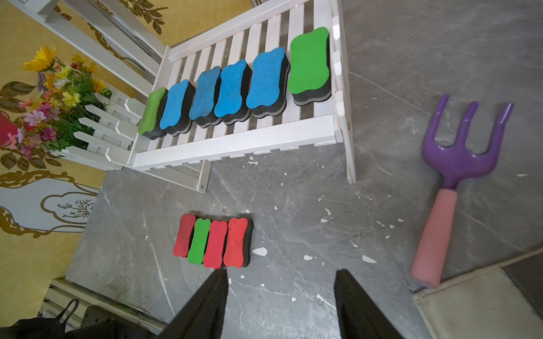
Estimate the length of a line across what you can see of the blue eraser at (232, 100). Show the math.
True size ≈ 7.0 cm
Opposite edges: (231, 123), (234, 64)
Size in the image = sqrt((234 - 231)^2 + (123 - 64)^2) = 59 px
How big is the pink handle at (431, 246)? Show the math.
True size ≈ 10.4 cm
Opposite edges: (423, 285), (445, 188)
Size in the image = sqrt((445 - 423)^2 + (285 - 188)^2) = 99 px
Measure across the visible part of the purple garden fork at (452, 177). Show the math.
True size ≈ 22.7 cm
Opposite edges: (422, 284), (475, 101)
Size in the image = sqrt((475 - 422)^2 + (284 - 101)^2) = 191 px
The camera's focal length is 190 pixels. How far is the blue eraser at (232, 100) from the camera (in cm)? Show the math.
Distance from the camera = focal length * true size / size in the image = 190 * 7.0 / 59 = 22.5 cm
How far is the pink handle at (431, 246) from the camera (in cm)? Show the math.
Distance from the camera = focal length * true size / size in the image = 190 * 10.4 / 99 = 20.0 cm
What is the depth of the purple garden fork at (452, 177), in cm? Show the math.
Distance from the camera = focal length * true size / size in the image = 190 * 22.7 / 191 = 22.6 cm
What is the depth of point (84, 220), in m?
0.549
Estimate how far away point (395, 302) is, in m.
0.220
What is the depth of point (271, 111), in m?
0.197
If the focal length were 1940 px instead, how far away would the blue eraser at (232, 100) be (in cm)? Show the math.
Distance from the camera = focal length * true size / size in the image = 1940 * 7.0 / 59 = 230.2 cm
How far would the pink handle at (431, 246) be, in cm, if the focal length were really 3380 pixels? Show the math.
Distance from the camera = focal length * true size / size in the image = 3380 * 10.4 / 99 = 355.1 cm
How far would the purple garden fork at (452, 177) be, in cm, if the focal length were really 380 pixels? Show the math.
Distance from the camera = focal length * true size / size in the image = 380 * 22.7 / 191 = 45.2 cm
